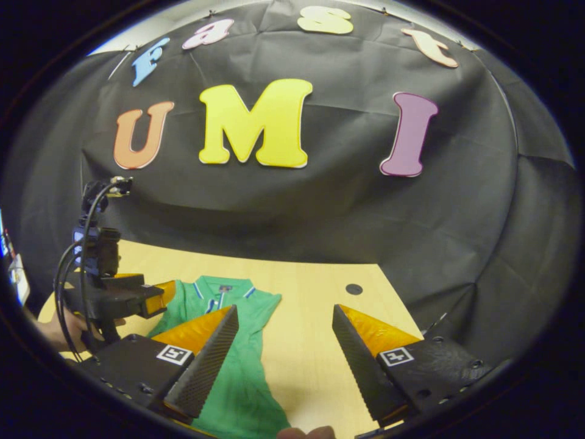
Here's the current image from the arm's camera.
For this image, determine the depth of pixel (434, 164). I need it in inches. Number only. 18.8
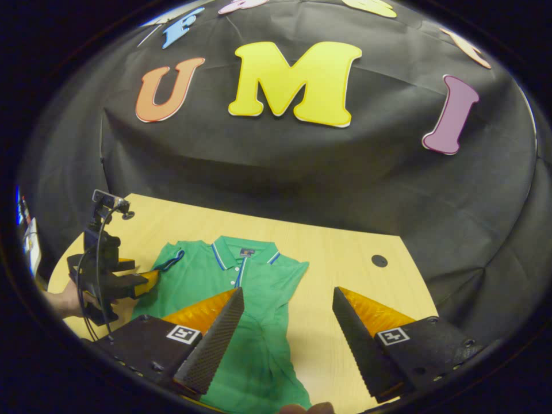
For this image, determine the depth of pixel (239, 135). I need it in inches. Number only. 19.8
